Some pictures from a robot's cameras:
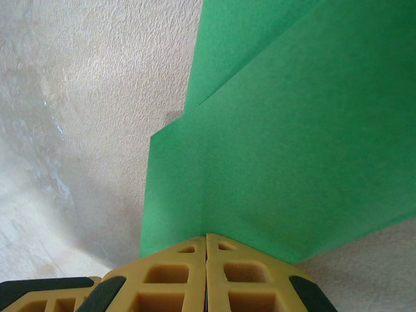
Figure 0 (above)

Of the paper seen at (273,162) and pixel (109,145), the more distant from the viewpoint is pixel (109,145).
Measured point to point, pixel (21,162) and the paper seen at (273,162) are 17.5 cm apart.
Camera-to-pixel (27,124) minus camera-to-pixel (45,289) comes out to 2.7 cm.
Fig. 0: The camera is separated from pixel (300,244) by 7.1 cm.
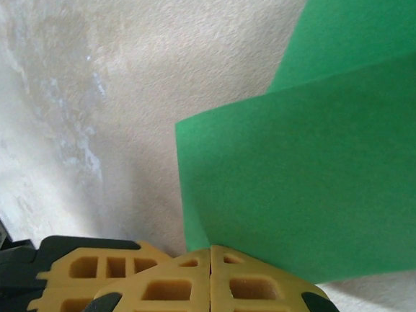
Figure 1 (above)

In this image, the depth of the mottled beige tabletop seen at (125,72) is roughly 10.7 cm.
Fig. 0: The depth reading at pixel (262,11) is 5.4 cm.
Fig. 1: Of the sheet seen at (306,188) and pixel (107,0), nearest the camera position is the sheet seen at (306,188).
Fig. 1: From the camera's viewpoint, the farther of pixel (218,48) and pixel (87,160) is pixel (87,160).
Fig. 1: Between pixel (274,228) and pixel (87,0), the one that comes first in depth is pixel (274,228).
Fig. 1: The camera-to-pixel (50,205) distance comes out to 20.8 cm.
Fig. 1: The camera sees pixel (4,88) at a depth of 18.0 cm.
